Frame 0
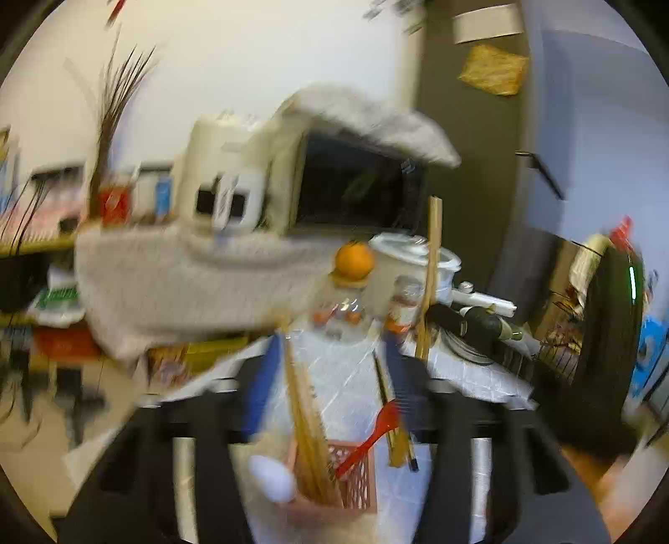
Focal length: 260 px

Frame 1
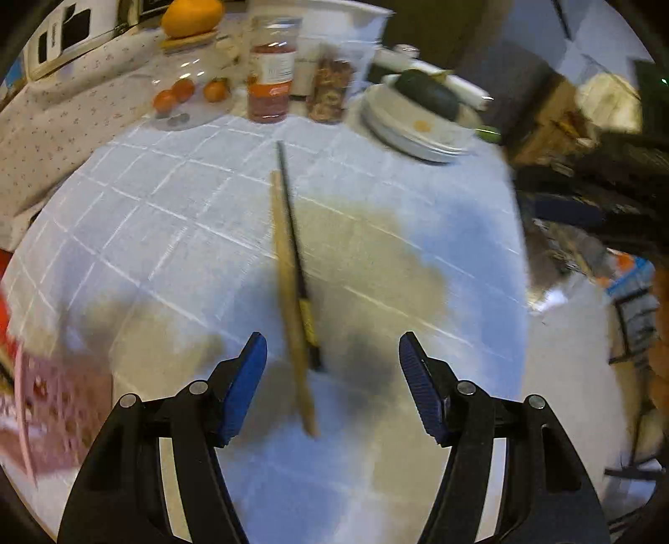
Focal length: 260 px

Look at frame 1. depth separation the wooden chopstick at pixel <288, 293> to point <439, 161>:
11.1cm
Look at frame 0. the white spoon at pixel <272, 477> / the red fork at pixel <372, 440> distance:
9.8cm
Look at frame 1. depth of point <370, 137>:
31.2cm
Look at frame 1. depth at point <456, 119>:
26.3cm
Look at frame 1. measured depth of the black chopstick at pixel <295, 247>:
21.1cm
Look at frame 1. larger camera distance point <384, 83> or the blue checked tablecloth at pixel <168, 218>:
point <384, 83>
